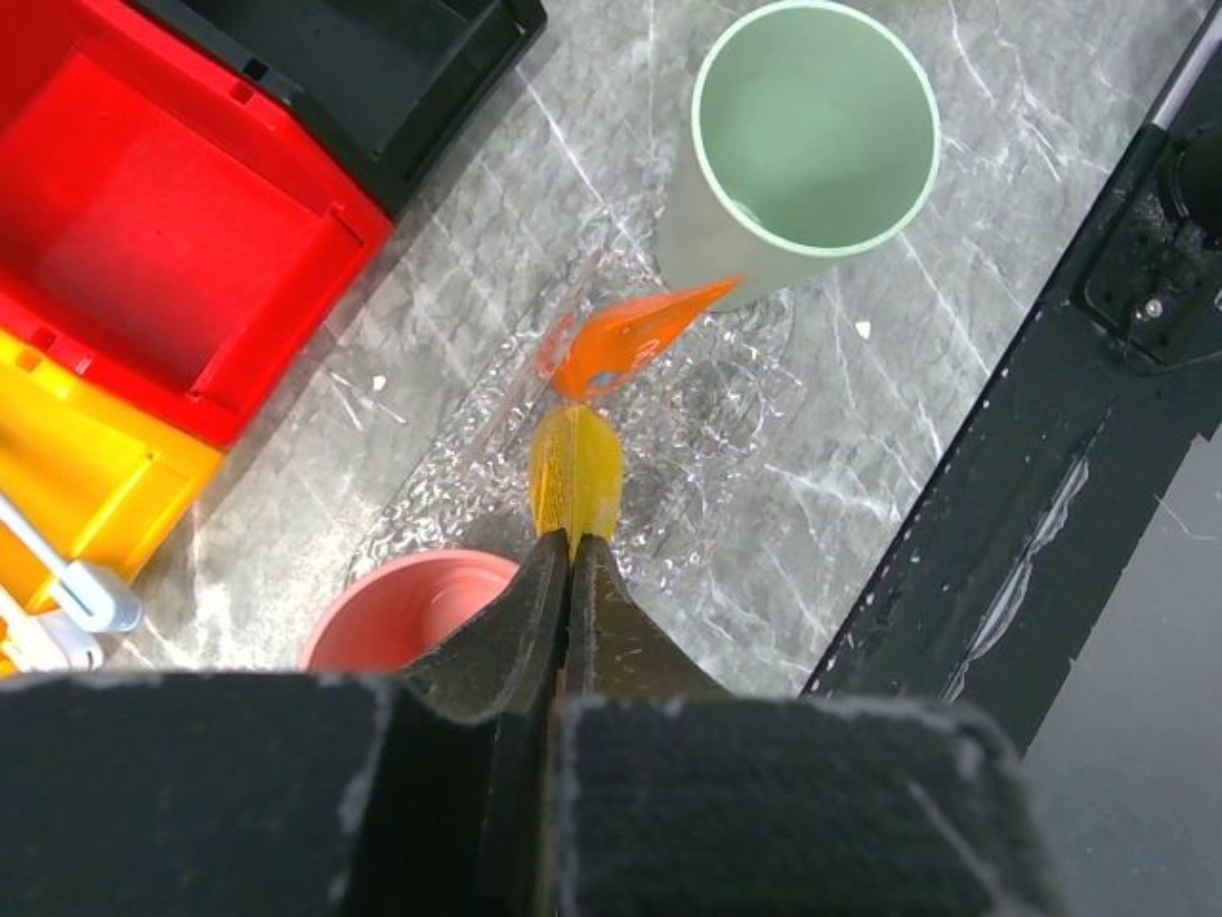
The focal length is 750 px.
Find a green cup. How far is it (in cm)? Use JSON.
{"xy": [808, 151], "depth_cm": 31.4}
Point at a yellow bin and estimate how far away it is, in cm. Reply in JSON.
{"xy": [128, 478], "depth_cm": 29.0}
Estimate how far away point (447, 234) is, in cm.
35.7
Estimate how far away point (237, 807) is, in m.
0.031
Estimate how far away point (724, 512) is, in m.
0.370
